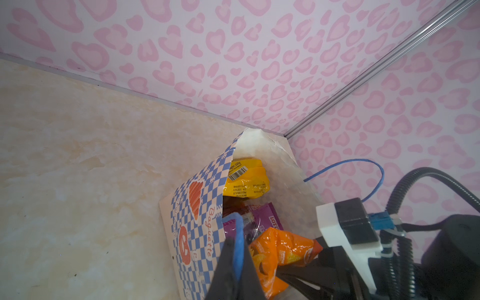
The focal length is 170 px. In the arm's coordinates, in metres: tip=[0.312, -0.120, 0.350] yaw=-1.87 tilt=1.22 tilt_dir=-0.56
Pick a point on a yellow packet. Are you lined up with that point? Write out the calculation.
Yellow packet: at (247, 179)
Spot straight below the gripper: (126, 280)
Error right in the picture ≈ 0.127 m
Error up in the picture ≈ 0.141 m
Picture right, in the arm's axes = (cos(yaw), sin(yaw)) = (cos(-1.87), sin(-1.87)) = (-0.295, -0.956)
Picture up, in the arm's axes = (-sin(yaw), cos(yaw)) = (0.956, -0.295)
Move = error right × picture right + error up × picture up = 0.127 × (-0.295, -0.956) + 0.141 × (0.956, -0.295) = (0.097, -0.163) m
Goal = tip + move = (0.312, -0.120) + (0.097, -0.163) = (0.409, -0.283) m
Length of the move = √(0.097² + (-0.163)²) = 0.190 m
Lined up (within 0.02 m)? 0.190 ≥ 0.02, so no
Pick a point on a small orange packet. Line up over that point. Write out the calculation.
Small orange packet: at (283, 249)
Spot straight below the gripper: (126, 280)
Error right in the picture ≈ 0.140 m
Error up in the picture ≈ 0.022 m
Picture right, in the arm's axes = (cos(yaw), sin(yaw)) = (cos(-1.87), sin(-1.87)) = (-0.295, -0.956)
Picture up, in the arm's axes = (-sin(yaw), cos(yaw)) = (0.956, -0.295)
Move = error right × picture right + error up × picture up = 0.140 × (-0.295, -0.956) + 0.022 × (0.956, -0.295) = (-0.020, -0.140) m
Goal = tip + move = (0.312, -0.120) + (-0.020, -0.140) = (0.292, -0.260) m
Length of the move = √((-0.020)² + (-0.140)²) = 0.141 m
Already lined up (within 0.02 m)? 0.141 ≥ 0.02, so no
